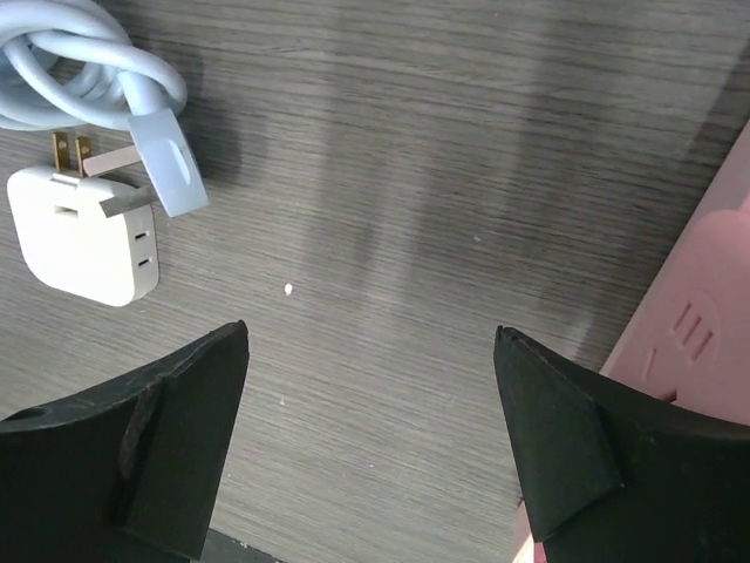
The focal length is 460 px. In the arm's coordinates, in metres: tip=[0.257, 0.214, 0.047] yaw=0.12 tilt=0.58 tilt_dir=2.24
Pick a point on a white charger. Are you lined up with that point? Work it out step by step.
White charger: pixel (89, 255)
Spot straight below the gripper: (397, 296)
Offset right in the picture: about -0.135 m
Offset up in the picture: about 0.007 m
Picture right, in the arm's axes = (cos(yaw), sin(yaw)) = (cos(0.12), sin(0.12)) = (0.993, 0.120)
Picture up, in the arm's axes = (-sin(yaw), cos(yaw)) = (-0.120, 0.993)
Move = offset right * picture right + offset up * picture up = -0.135 * (0.993, 0.120) + 0.007 * (-0.120, 0.993) = (-0.135, -0.009) m
Goal = tip + move = (0.257, 0.214) + (-0.135, -0.009) = (0.122, 0.205) m
Length of the move = sqrt((-0.135)^2 + (-0.009)^2) = 0.135 m
Lined up (within 0.02 m)? 0.135 >= 0.02, so no
